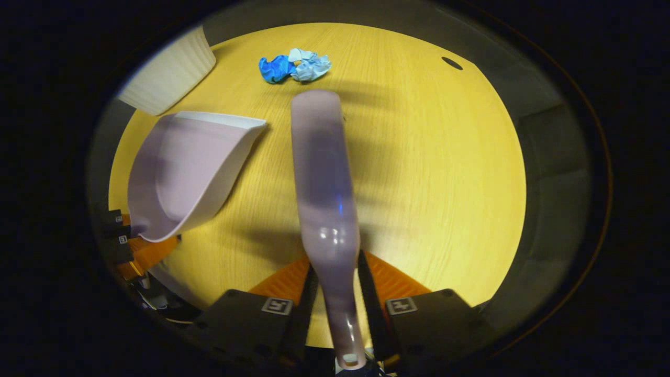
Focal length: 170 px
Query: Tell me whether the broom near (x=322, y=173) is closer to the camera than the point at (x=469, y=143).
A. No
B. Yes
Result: B. Yes
